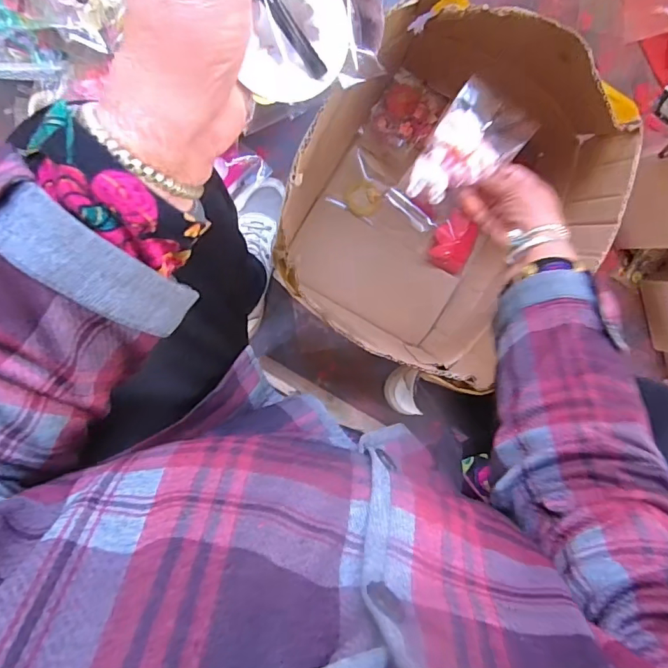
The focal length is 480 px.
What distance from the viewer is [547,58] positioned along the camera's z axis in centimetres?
48.9

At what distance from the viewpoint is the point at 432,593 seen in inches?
8.26

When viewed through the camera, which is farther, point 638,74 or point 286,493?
point 638,74

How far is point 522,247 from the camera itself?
41.9 centimetres

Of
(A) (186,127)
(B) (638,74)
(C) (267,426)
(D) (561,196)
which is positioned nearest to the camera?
(A) (186,127)

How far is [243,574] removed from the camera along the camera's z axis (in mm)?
188

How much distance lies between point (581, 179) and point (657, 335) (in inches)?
14.55

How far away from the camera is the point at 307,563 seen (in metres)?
0.205

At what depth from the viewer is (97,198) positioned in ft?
0.642

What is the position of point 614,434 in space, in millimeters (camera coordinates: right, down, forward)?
(181, 64, 302)

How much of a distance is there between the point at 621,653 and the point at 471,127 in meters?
0.452

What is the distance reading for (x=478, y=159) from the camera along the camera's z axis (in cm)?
48.7

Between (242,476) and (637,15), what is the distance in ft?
2.920

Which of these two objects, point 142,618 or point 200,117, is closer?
point 142,618

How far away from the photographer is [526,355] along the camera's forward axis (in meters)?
0.367

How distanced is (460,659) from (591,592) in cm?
9.0

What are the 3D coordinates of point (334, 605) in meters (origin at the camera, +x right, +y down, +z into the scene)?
(0.001, 0.104, 0.196)

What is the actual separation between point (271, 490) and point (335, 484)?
0.113ft

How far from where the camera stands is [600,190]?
0.532 meters

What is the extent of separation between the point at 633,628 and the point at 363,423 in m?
0.553

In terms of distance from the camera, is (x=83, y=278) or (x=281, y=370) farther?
(x=281, y=370)

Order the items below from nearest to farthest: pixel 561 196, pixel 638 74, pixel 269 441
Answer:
pixel 269 441 < pixel 561 196 < pixel 638 74

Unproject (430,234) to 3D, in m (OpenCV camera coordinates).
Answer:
(0.151, -0.157, 0.720)
